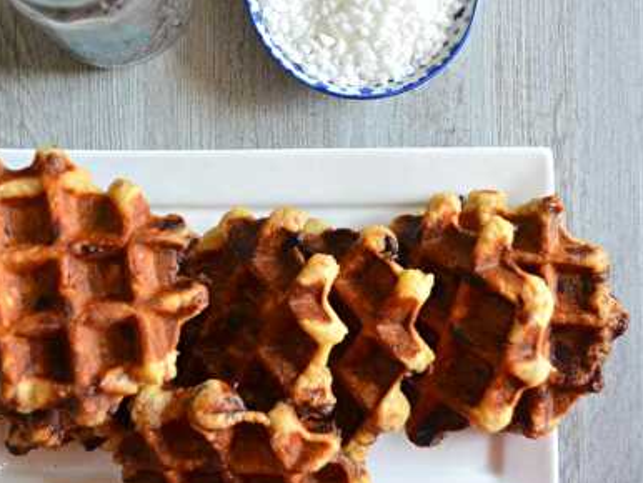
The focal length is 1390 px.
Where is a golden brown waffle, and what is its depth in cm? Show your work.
Pixel: (60, 298)
Edge pixels: (37, 155), (87, 442)
Apparent size = sqrt((87 - 37)^2 + (442 - 155)^2) = 291 px
Physical size ≈ 12.8 cm
Depth = focal length * physical size / apparent size = 1390 * 12.8 / 291 = 61.1 cm
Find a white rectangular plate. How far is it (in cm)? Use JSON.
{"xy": [395, 463], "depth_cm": 69.2}
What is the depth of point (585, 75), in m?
0.730
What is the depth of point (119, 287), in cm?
61.7
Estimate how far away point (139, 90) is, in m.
0.724
